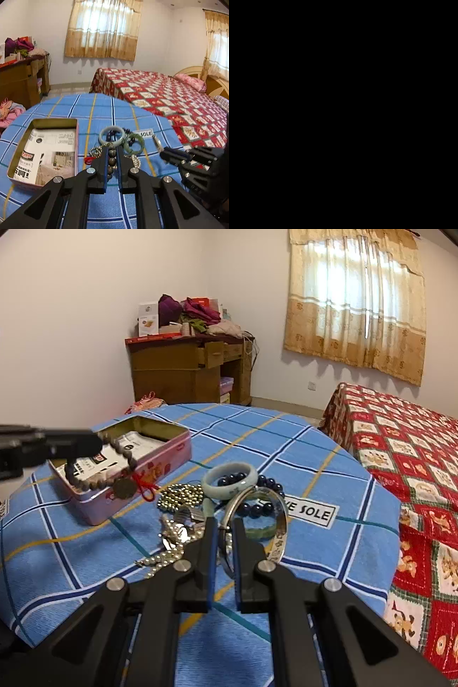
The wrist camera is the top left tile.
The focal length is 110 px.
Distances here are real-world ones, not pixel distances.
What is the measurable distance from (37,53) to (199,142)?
1.839 m

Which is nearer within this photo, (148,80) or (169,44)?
(148,80)

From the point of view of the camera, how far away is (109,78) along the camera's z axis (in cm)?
94.0

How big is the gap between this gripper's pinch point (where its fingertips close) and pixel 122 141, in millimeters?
150

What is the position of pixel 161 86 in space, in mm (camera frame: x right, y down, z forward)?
(446, -269, 954)

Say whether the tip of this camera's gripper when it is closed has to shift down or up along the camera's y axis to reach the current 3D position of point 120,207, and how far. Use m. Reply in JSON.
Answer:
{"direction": "down", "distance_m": 0.125}

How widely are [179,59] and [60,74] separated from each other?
106.40 inches

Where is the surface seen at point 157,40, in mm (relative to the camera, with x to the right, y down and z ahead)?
(1040, -1826, 2048)

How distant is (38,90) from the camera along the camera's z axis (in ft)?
3.849

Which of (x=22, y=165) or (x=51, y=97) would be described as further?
(x=51, y=97)

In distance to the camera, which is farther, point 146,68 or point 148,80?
point 146,68

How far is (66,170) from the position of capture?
0.646 ft

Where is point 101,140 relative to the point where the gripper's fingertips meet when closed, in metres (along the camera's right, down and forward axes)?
(-0.030, 0.025, 0.152)

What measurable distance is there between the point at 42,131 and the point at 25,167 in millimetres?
133

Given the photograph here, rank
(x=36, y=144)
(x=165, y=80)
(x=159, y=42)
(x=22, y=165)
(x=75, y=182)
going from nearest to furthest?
(x=75, y=182) < (x=22, y=165) < (x=36, y=144) < (x=165, y=80) < (x=159, y=42)

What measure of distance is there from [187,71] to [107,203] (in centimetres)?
264.3

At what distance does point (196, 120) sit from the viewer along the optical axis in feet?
1.575

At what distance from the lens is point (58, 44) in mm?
1565

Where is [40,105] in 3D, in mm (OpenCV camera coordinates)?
(-313, -42, 381)

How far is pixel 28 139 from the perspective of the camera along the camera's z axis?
0.225 metres

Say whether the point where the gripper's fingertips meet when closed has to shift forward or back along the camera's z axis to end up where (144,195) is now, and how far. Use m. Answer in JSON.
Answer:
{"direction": "back", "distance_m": 0.078}

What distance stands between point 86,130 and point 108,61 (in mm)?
2187

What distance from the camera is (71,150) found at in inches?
9.76

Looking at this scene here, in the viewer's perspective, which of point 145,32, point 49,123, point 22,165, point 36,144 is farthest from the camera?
point 145,32

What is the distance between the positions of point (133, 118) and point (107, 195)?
278 millimetres

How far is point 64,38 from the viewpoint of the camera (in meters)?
1.546

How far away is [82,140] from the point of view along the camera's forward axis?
28.7 centimetres
